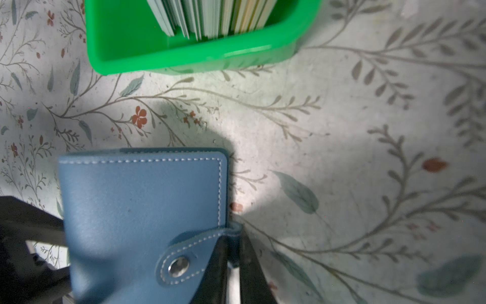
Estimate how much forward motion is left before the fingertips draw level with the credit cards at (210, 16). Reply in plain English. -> 0.026 metres from the fingertips.
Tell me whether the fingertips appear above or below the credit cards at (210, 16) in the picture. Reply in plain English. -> The fingertips appear below the credit cards at (210, 16) in the picture.
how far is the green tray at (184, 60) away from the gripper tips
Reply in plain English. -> approx 0.088 metres
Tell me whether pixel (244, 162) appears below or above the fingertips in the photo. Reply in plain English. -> Pixel (244, 162) appears above the fingertips in the photo.
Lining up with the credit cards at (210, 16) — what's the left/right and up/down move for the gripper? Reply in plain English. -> Just 0.009 metres left and 0.102 metres up.
